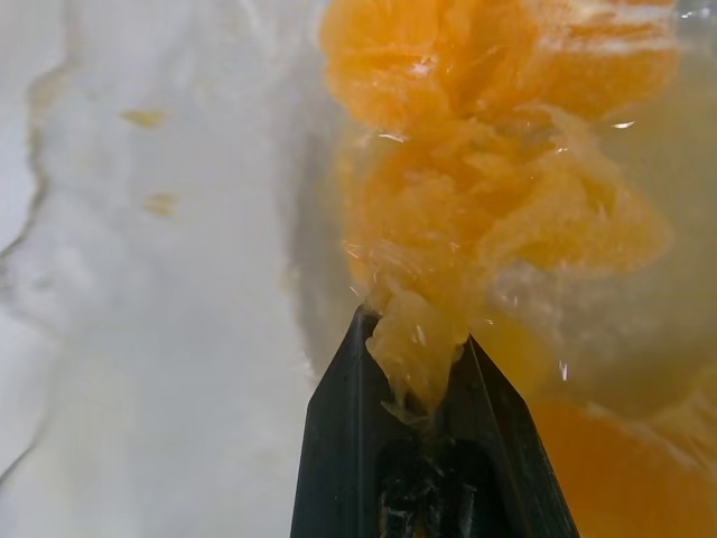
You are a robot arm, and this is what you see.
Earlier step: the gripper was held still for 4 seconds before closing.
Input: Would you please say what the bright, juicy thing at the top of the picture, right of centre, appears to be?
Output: It appears to be a piece of peeled orange or similar citrus fruit.
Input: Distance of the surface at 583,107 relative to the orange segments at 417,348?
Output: Somewhere around 0.063 m.
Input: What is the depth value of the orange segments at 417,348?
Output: I'd estimate 0.069 m.
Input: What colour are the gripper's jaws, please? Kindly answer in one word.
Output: Black
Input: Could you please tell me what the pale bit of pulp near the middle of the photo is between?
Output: The gripper's jaws
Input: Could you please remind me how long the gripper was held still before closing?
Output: The gripper was held still for 4 seconds before closing.
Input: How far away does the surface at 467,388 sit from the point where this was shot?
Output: About 0.068 m.
